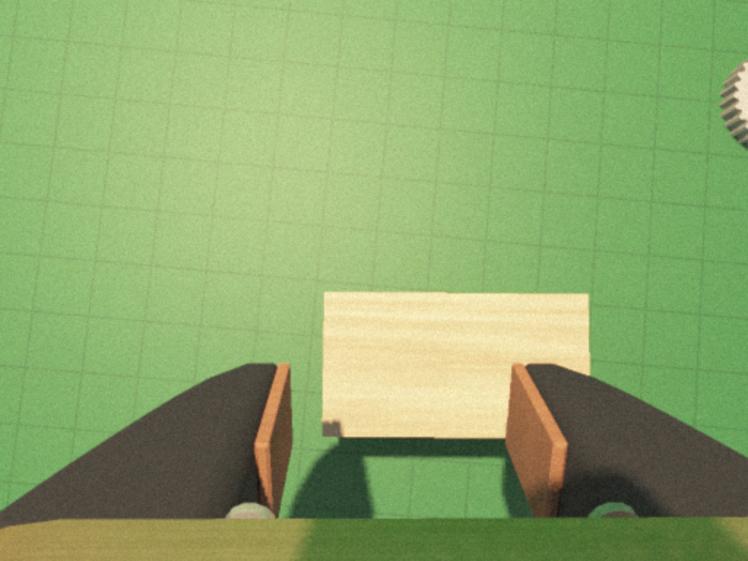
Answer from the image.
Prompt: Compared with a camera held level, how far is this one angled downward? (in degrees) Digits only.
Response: 86

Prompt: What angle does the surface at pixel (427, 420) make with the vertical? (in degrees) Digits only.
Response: 90

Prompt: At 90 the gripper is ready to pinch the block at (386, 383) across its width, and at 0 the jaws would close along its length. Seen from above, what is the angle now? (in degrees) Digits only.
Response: 0

